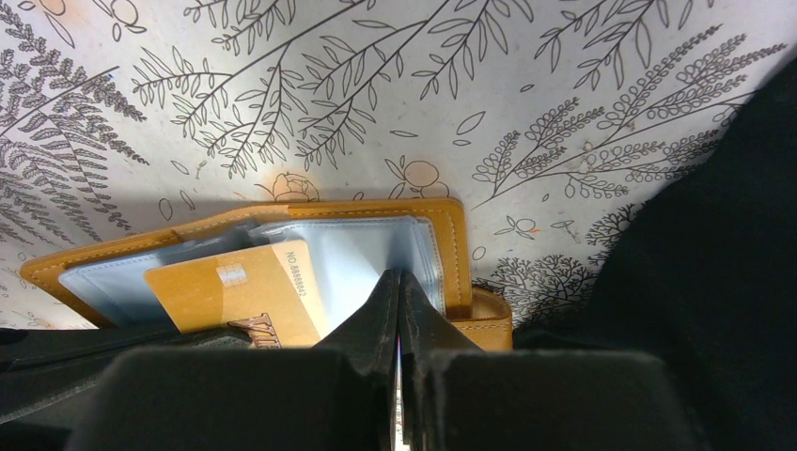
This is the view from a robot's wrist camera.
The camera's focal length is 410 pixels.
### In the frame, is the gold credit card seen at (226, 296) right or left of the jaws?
left

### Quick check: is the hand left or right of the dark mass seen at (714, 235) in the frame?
left

